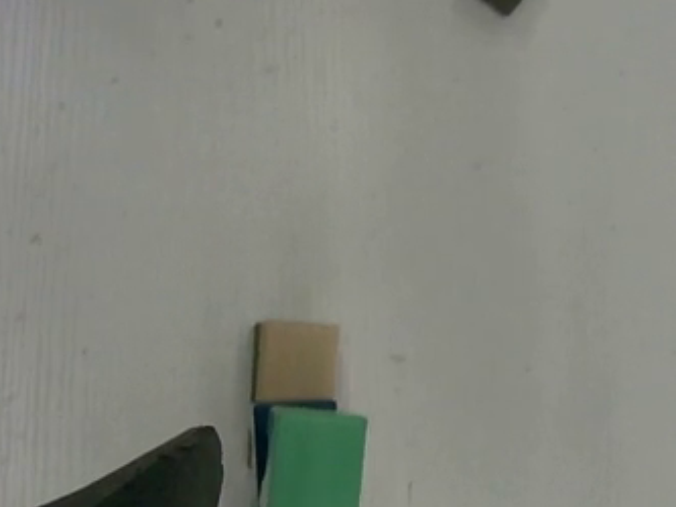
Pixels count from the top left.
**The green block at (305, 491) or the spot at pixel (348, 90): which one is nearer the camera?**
the green block at (305, 491)

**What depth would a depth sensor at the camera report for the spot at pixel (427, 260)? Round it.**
about 37 cm

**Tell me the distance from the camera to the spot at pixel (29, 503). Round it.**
about 33 cm

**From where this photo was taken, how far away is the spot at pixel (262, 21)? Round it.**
about 37 cm

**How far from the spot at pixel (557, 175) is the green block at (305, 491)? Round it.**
about 21 cm

